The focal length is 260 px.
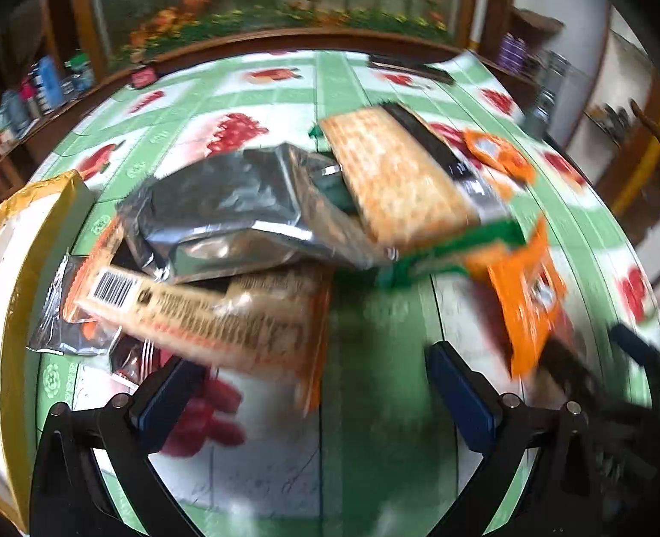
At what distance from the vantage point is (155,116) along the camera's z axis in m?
0.250

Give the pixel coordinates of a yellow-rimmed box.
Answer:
(12, 260)

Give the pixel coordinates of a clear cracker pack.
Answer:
(397,183)

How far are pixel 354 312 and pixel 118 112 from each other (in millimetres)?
505

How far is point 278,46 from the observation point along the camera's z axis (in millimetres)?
438

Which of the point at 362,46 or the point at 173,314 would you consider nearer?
the point at 173,314

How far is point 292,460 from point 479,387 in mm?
77

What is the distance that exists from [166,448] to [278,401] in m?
0.060

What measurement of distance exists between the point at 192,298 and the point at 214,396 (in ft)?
0.159

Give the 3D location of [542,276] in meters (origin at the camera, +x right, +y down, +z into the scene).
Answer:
(0.124, 0.004, 0.117)

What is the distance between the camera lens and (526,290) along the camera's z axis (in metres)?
0.109

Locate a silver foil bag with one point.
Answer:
(226, 209)

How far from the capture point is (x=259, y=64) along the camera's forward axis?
35.8 cm

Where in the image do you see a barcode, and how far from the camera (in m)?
(114, 288), 0.080 m

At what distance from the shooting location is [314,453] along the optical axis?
0.089 meters

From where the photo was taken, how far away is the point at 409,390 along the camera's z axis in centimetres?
10.5

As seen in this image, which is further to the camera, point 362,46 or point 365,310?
point 362,46

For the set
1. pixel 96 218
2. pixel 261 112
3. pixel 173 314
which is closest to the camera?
pixel 173 314

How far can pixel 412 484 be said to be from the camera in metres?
0.081

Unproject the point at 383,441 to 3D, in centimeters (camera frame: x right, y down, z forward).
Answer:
(2.3, 7.3, 9.3)

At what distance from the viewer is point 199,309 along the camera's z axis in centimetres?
8.1
